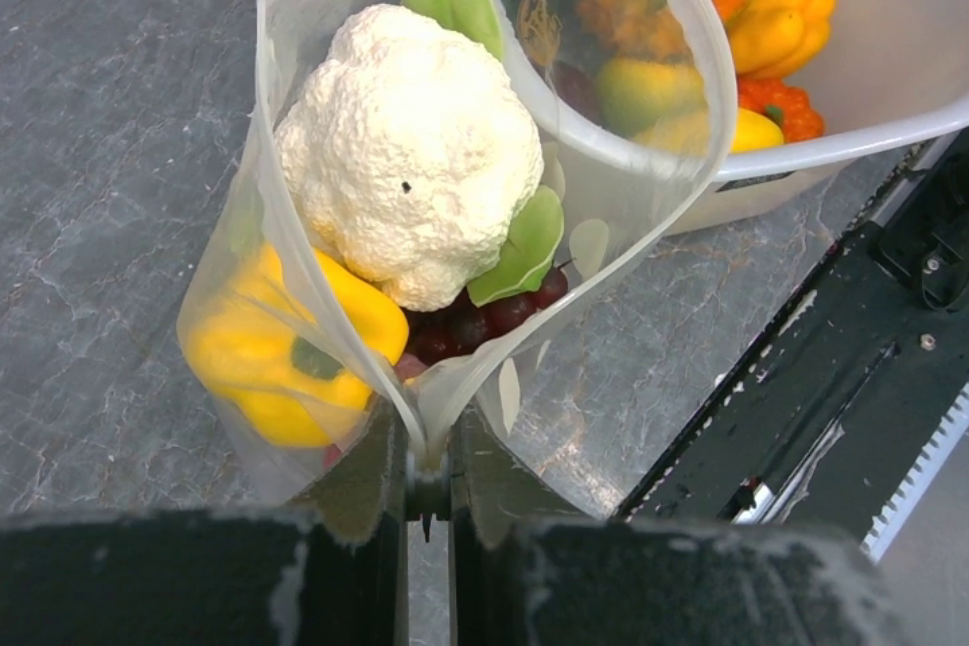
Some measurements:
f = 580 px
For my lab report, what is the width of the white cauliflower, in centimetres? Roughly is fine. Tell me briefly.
The white cauliflower has a width of 9 cm.
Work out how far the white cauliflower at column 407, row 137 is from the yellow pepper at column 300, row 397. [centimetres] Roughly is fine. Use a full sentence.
The estimated distance from the yellow pepper at column 300, row 397 to the white cauliflower at column 407, row 137 is 9 cm.
